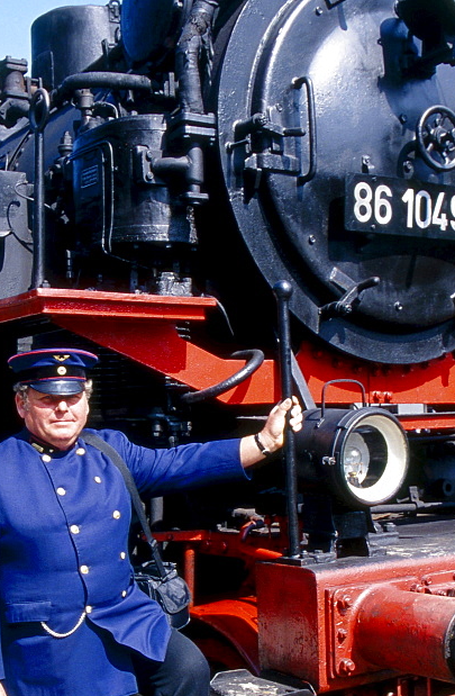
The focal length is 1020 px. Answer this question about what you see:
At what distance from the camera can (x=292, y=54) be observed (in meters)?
3.76

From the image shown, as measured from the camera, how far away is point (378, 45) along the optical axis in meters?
3.98

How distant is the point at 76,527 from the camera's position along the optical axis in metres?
2.65

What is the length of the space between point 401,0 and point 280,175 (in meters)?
0.96

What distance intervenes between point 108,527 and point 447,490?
7.06 feet

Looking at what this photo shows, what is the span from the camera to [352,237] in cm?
379

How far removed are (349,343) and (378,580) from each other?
111 cm

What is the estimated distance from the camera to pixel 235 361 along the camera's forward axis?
351cm

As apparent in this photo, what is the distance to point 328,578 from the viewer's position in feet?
9.36

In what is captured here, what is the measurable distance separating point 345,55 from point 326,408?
4.48ft

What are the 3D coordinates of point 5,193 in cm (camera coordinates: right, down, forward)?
(-89, -62, 421)

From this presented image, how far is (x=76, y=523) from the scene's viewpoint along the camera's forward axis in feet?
8.74

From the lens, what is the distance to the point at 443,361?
4.22m

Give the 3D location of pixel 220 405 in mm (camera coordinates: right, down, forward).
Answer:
(-24, 203, 3611)

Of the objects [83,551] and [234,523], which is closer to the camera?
[83,551]

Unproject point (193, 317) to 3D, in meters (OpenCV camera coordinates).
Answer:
(-0.11, -0.10, 3.26)

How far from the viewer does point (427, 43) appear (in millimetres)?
4012

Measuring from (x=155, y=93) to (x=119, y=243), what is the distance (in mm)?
614

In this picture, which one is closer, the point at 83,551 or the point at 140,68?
the point at 83,551

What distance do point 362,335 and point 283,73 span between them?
987 millimetres

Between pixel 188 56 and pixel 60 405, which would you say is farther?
pixel 188 56
